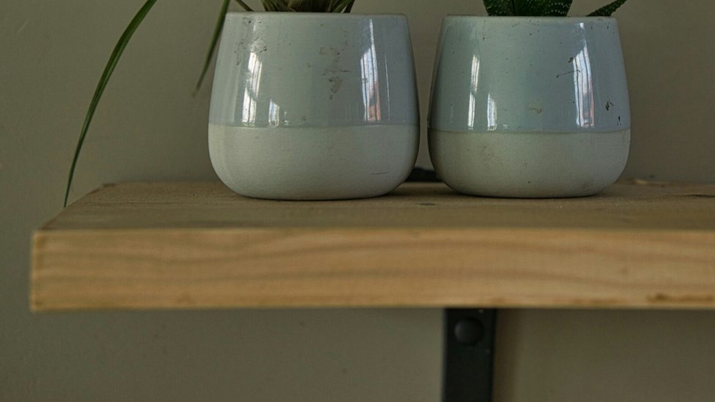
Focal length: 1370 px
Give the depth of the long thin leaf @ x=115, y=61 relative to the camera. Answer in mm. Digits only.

602

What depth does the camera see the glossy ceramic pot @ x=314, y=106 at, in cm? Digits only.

60

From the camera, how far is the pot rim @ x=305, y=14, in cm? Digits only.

61

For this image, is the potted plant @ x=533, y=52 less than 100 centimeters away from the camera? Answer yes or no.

Yes

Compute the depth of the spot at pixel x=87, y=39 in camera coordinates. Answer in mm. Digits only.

702

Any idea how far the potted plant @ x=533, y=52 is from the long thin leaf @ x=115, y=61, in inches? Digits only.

7

